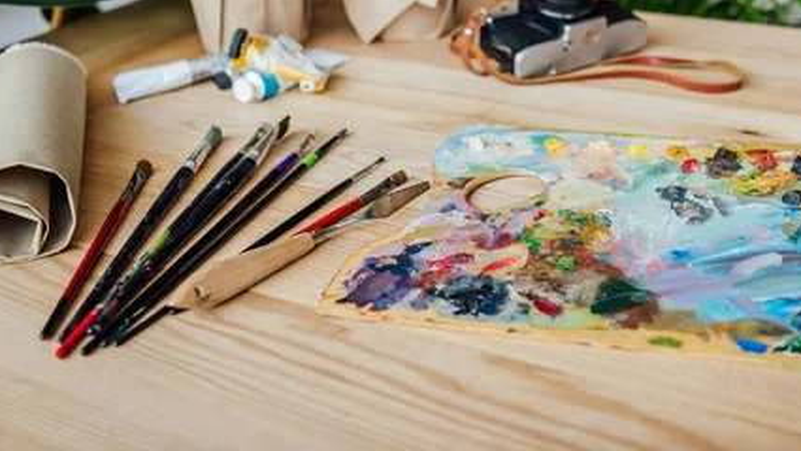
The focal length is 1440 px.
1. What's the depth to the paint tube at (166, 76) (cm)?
102.2 centimetres.
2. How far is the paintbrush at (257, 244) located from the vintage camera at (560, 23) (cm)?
31.0 centimetres.
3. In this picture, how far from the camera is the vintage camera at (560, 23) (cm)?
104.6 centimetres.
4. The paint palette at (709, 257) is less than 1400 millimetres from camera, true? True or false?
True.
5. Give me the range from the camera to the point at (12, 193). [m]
0.834 metres.
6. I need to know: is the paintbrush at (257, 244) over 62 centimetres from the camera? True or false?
True.
